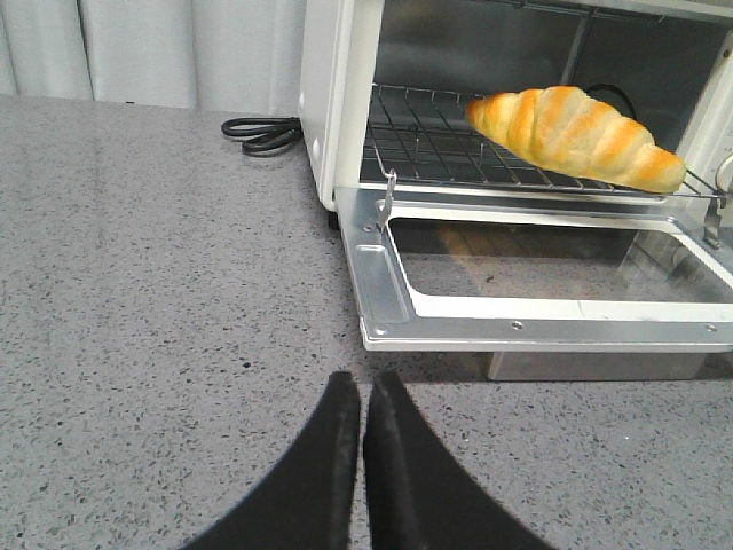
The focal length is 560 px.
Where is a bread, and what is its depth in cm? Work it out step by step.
Location: (566, 132)
Opposite edges: (468, 103), (682, 161)
Apparent size = sqrt((682 - 468)^2 + (161 - 103)^2) = 222 px
Actual size ≈ 15.3 cm
Depth = focal length * actual size / apparent size = 560 * 15.3 / 222 = 38.6 cm
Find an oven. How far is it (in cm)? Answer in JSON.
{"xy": [479, 251], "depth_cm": 43.0}
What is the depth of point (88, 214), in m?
0.408
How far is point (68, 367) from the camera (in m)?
0.281
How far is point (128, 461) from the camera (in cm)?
24.0
